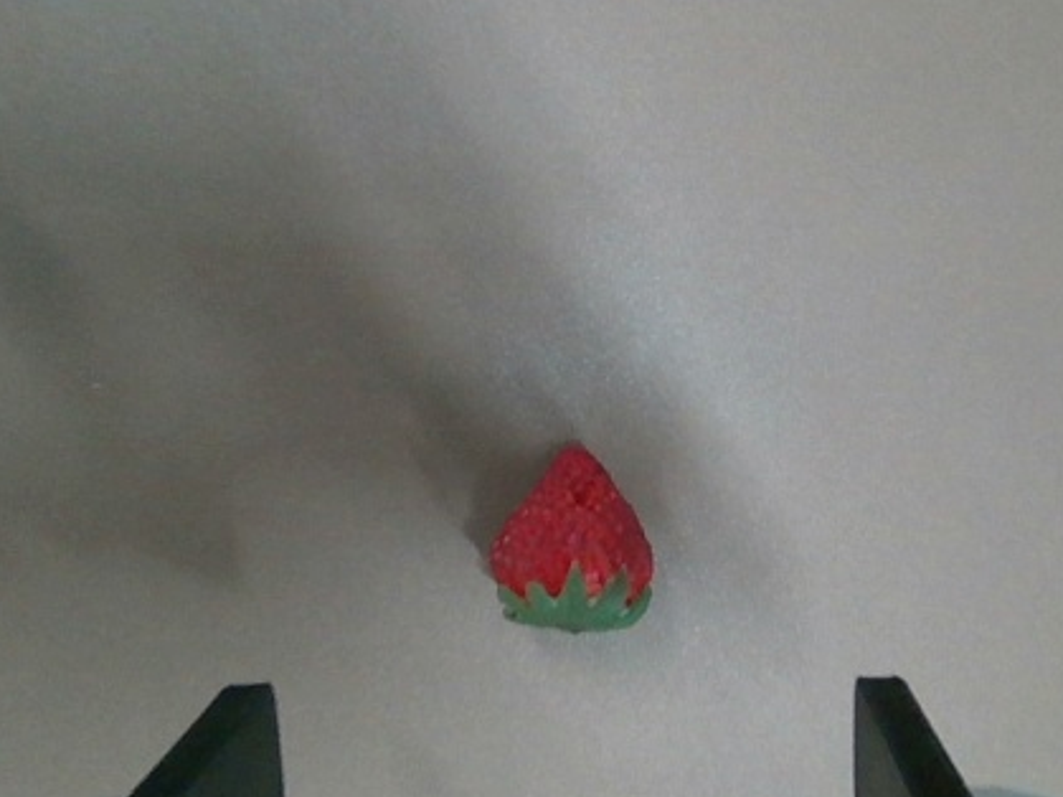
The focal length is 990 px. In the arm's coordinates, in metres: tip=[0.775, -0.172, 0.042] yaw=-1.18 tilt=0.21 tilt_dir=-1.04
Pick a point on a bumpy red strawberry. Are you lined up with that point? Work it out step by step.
Bumpy red strawberry: pixel (572, 562)
Going straight down, the gripper lands at: (538, 632)
Error right in the image ≈ 0.004 m
Error up in the image ≈ 0.022 m
Image right, in the arm's axes = (cos(yaw), sin(yaw)) = (cos(-1.18), sin(-1.18)) = (0.381, -0.925)
Image up, in the arm's axes = (-sin(yaw), cos(yaw)) = (0.925, 0.381)
Move = error right × image right + error up × image up = 0.004 × (0.381, -0.925) + 0.022 × (0.925, 0.381) = (0.022, 0.005) m
New position = tip + move = (0.775, -0.172) + (0.022, 0.005) = (0.797, -0.167) m
Distance to move = √(0.022² + 0.005²) = 0.023 m
Lined up (within 0.02 m)? 0.023 ≥ 0.02, so no
